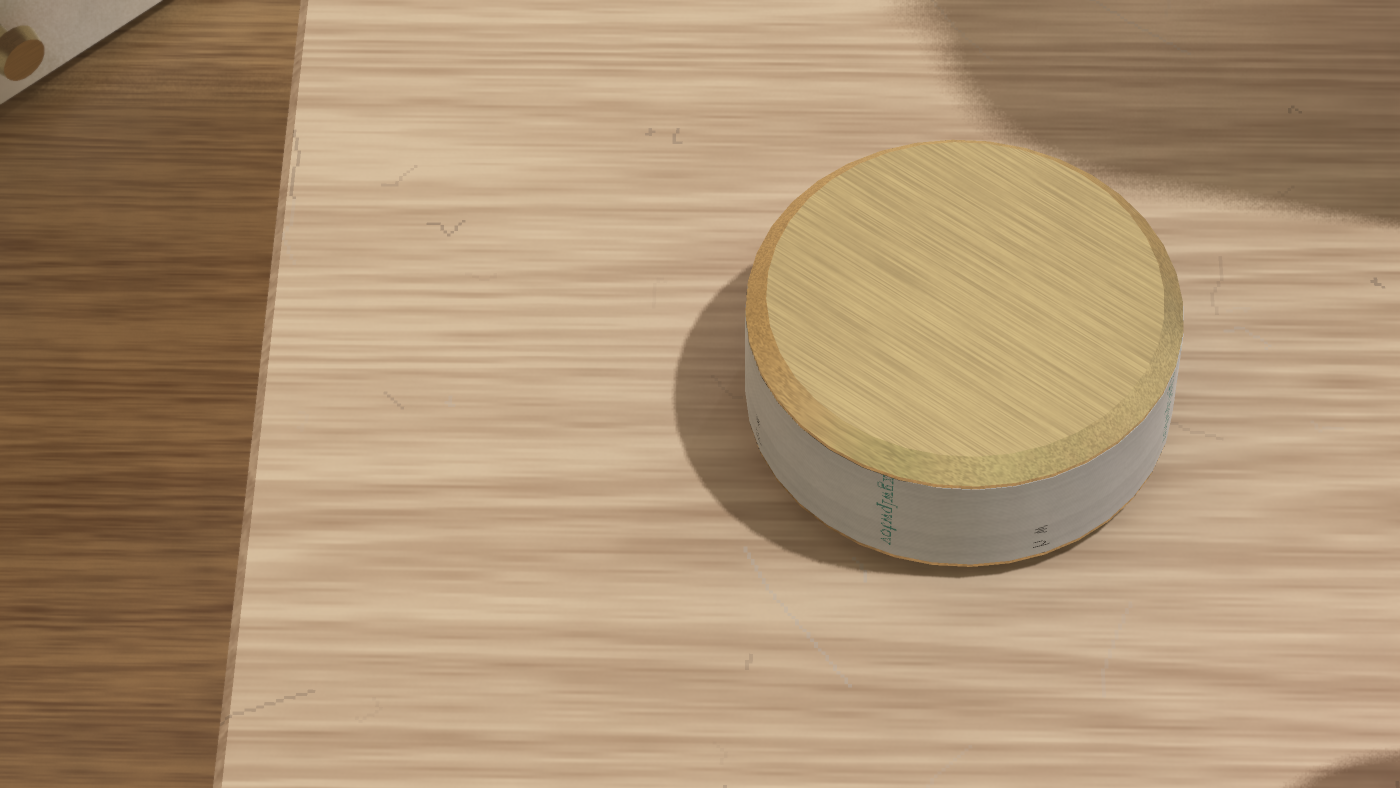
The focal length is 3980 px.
Is point 1101,505 less than 1 metre out from the lens?
Yes
Estimate the true distance between point 1353,252 and the can at 962,352. Give it in m. Roughly is fine. Use a full sentence.
From point 1353,252 to the can at 962,352 it is 0.10 metres.
Tell me how far into the scene the can at 962,352 sits, measured from the camera. Give it in m. Roughly is fine. Use a full sentence.
The estimated depth of the can at 962,352 from the camera is 0.76 metres.
Depth of point 857,421 from the viewer? Give it in m. Roughly is fine. Use a full sentence.
Point 857,421 lies at roughly 0.75 metres from the camera.
From this vantage point, how far off is point 303,502? Give it in m. Roughly is fine. Use a full sentence.
Measured from the camera, point 303,502 is 0.79 metres away.
How far away does point 939,187 sit from the point where this was shot? Give it in m. Roughly is fine. Use a full sentence.
Point 939,187 has a depth from the camera of 0.79 metres.
What distance is point 1353,252 from the camera at? Give it in m. Roughly is fine. Use a full sentence.
Point 1353,252 appears at a camera distance of 0.82 metres.
depth of point 946,459
Give it in m. Roughly is fine. Use a full sentence.
In this image, the depth of point 946,459 is roughly 0.75 metres.
